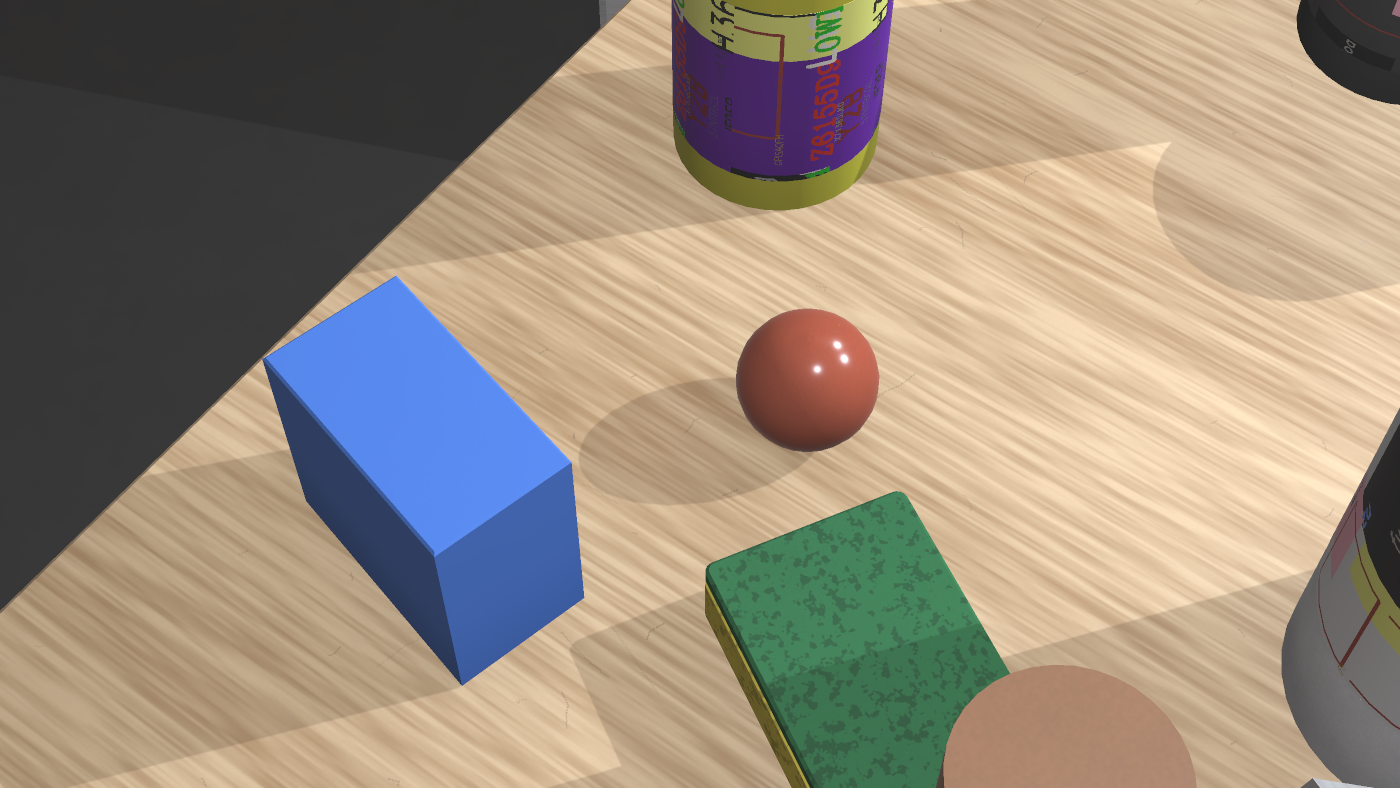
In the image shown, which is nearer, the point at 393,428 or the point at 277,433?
the point at 393,428

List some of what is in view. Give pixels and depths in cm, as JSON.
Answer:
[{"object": "box", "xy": [430, 477], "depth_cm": 52.8}]

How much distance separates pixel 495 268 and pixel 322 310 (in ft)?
0.186

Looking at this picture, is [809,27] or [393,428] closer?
[393,428]

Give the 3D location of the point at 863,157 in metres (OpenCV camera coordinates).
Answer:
(0.054, -0.078, 0.675)

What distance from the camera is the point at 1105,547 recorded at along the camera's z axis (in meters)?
0.604

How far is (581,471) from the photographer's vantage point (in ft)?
2.029

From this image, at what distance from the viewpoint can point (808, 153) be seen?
65.2 cm

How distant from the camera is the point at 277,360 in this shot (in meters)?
0.548

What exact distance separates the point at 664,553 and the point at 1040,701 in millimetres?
359

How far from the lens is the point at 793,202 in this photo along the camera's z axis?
67.2cm

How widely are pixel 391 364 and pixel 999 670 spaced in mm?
183

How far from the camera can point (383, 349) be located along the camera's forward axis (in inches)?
21.66

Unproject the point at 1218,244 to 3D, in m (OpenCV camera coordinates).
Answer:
(0.169, -0.049, 0.667)

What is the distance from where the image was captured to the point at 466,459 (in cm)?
53.1

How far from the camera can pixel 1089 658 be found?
1.917 ft

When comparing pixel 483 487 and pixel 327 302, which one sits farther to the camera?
pixel 327 302

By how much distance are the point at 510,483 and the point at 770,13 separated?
16.7 centimetres
